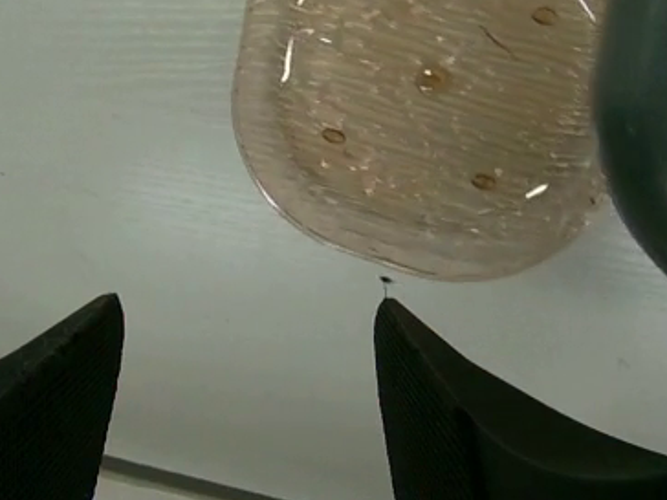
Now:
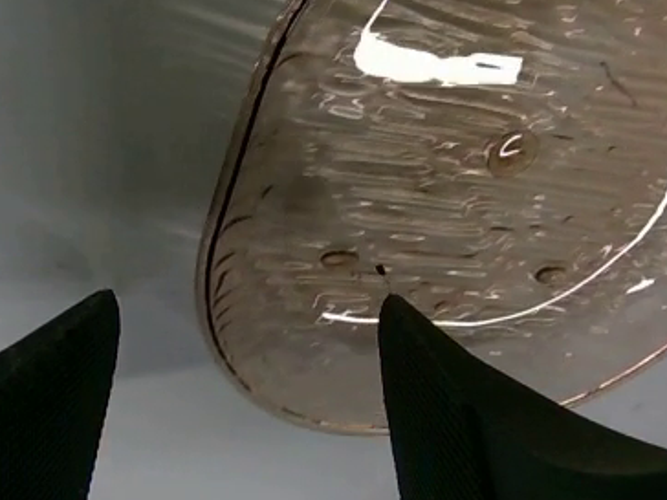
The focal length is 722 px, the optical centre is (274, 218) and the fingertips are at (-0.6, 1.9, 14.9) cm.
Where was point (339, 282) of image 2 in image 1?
[333, 155]
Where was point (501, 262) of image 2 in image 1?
[444, 167]
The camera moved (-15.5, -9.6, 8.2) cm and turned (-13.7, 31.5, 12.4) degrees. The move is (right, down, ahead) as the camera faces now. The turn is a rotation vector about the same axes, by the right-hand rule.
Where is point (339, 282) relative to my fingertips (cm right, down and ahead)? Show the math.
In image 1: (333, 155)
Lens distortion: small
Without the rotation = (333, 155) rotated by (13.7, -31.5, -12.4) degrees = (-140, -14)
Shift in x = -140 − 339 = -479 px
Pixels from centre = -140 − 274 = -414 px
Depth = (focal length × move right − pixels from centre × move ahead) ÷ shift = (722 × (-15.5) − (-414) × 8.2) ÷ (-479) = (-11191 − (-3394.8)) ÷ (-479) = -7796.2 ÷ (-479) = 16.3 cm
Right of the camera = (x − centre x) × depth ÷ focal length = (339 − 274) × 16.3 ÷ 722 = 1.5 cm
Down from the camera = (y − centre y) × depth ÷ focal length = (282 − 218) × 16.3 ÷ 722 = 1.4 cm
From the fingertips = (right, down, depth) − fingertips = (1.5, 1.4, 16.3) − (-0.6, 1.9, 14.9) = (2.1, -0.5, 1.4) cm
Is that point where the fingertips would close? maybe
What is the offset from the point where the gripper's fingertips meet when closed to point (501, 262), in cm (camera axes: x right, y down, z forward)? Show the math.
In image 1: (444, 167)
Lens distortion: small
Without the rotation = (444, 167) rotated by (13.7, -31.5, -12.4) degrees = (-2, -13)
Shift in x = -2 − 501 = -503 px
Pixels from centre = -2 − 274 = -276 px
Depth = (focal length × move right − pixels from centre × move ahead) ÷ shift = (722 × (-15.5) − (-276) × 8.2) ÷ (-503) = (-11191 − (-2263.2)) ÷ (-503) = -8927.8 ÷ (-503) = 17.7 cm
Right of the camera = (x − centre x) × depth ÷ focal length = (501 − 274) × 17.7 ÷ 722 = 5.6 cm
Down from the camera = (y − centre y) × depth ÷ focal length = (262 − 218) × 17.7 ÷ 722 = 1.1 cm
From the fingertips = (right, down, depth) − fingertips = (5.6, 1.1, 17.7) − (-0.6, 1.9, 14.9) = (6.2, -0.8, 2.8) cm
Is that point where the fingertips would close? no
